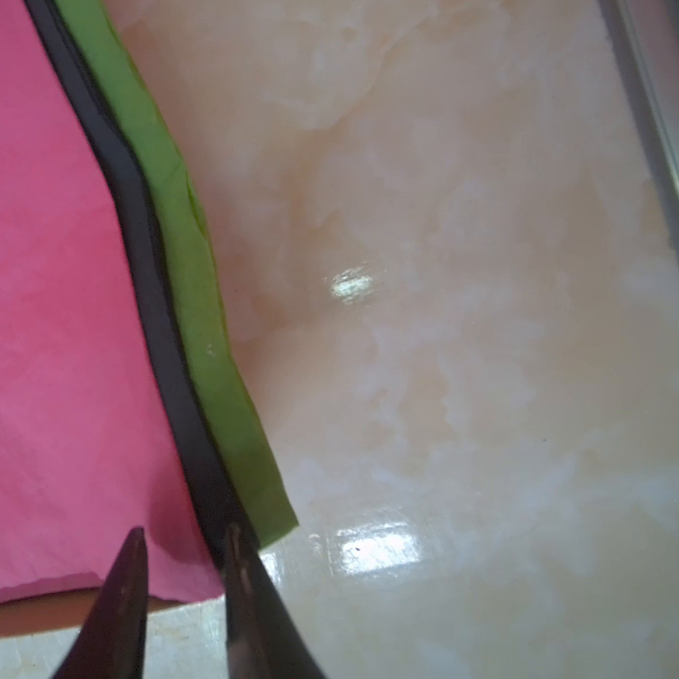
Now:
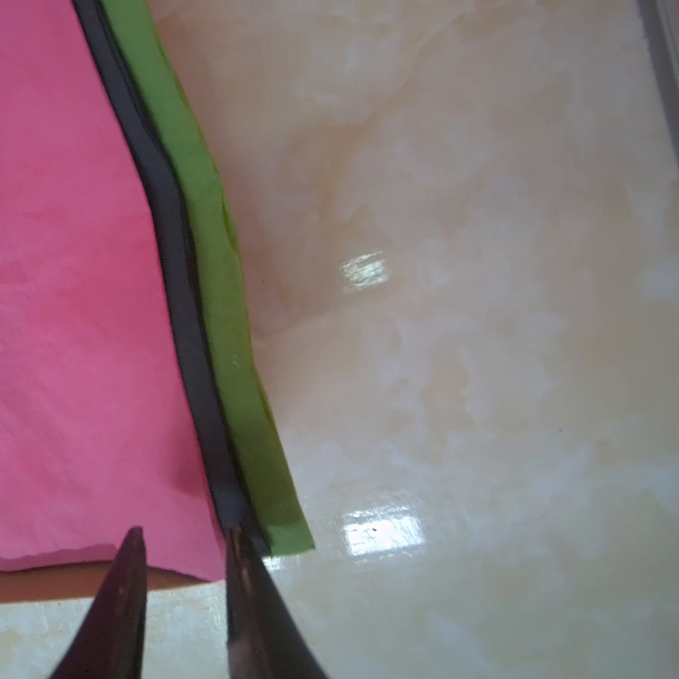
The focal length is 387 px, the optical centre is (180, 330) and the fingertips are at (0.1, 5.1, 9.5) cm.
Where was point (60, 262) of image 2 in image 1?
[24, 265]
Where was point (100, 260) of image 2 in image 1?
[64, 259]
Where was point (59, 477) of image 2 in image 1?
[34, 497]
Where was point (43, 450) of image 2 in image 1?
[15, 469]
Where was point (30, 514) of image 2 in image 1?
[5, 540]
